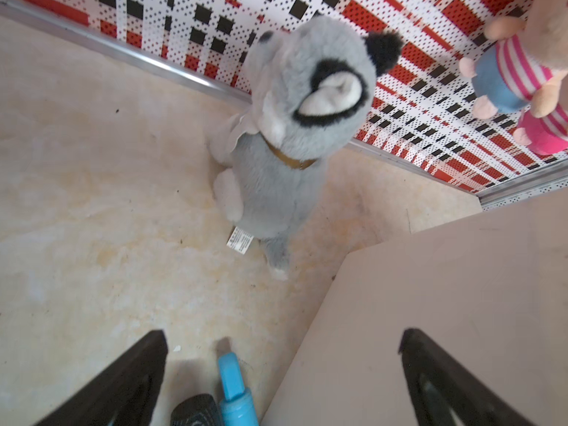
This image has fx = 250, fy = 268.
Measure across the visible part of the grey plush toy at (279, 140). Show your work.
Real size ≈ 21.5 cm
Opposite edges: (236, 225), (340, 22)
Apparent size = sqrt((340 - 236)^2 + (225 - 22)^2) = 228 px
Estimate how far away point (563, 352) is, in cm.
13.1
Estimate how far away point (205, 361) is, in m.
0.260
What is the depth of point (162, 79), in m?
0.350
